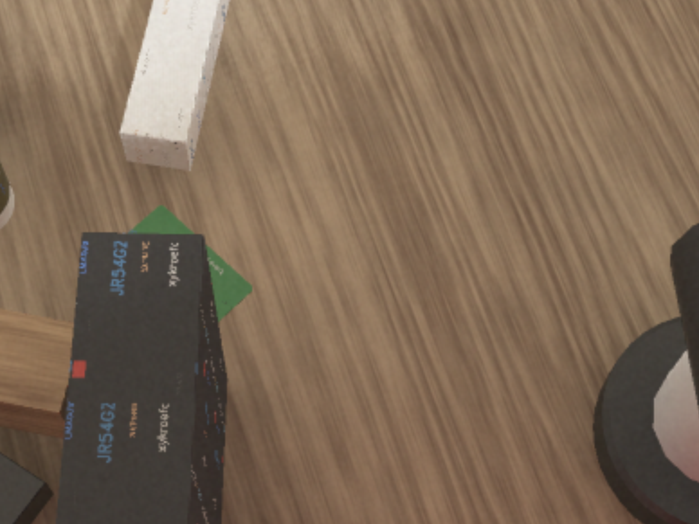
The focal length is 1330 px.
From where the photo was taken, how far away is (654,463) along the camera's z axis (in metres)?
0.776

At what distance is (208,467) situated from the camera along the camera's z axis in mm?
679

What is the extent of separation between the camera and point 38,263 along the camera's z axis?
0.854 m

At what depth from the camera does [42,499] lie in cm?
77.8

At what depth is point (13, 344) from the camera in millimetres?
773

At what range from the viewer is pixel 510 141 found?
903 mm

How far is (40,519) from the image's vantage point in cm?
78.6
